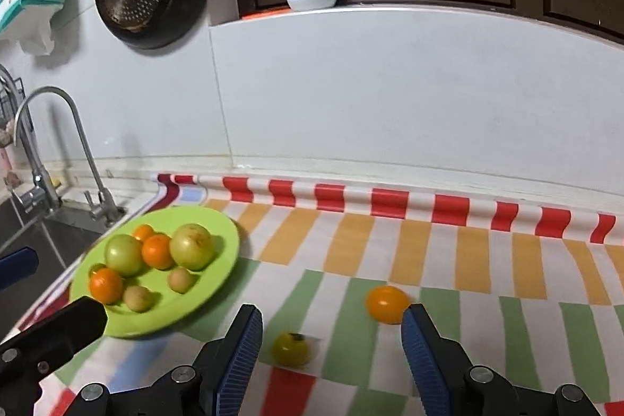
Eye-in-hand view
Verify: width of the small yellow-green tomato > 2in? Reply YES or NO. NO
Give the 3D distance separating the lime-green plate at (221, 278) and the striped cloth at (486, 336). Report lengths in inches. The straight-line distance between the lime-green plate and the striped cloth is 9.9in.
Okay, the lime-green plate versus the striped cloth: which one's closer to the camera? In the depth comparison of the lime-green plate and the striped cloth, the closer one is the striped cloth.
